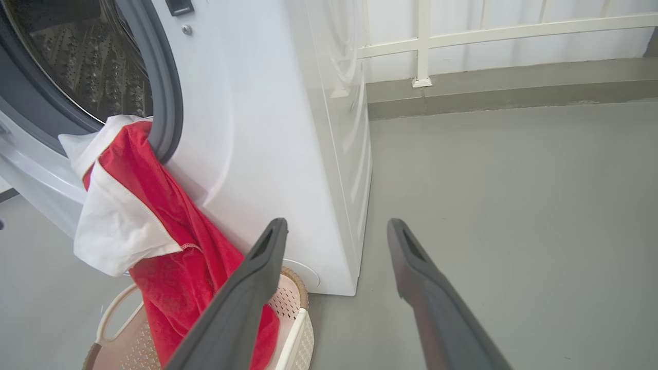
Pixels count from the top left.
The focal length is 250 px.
* **sensor-to-spot at <526, 123> distance:** 76.4cm
* **lens-to-spot at <244, 201> distance:** 31.1cm
* **distance from the spot at <253, 52> to the spot at <85, 123>:** 37.2cm
* **the spot at <85, 123> camera distance:** 38.5cm
* **the spot at <277, 23> depth estimate:** 18.6cm
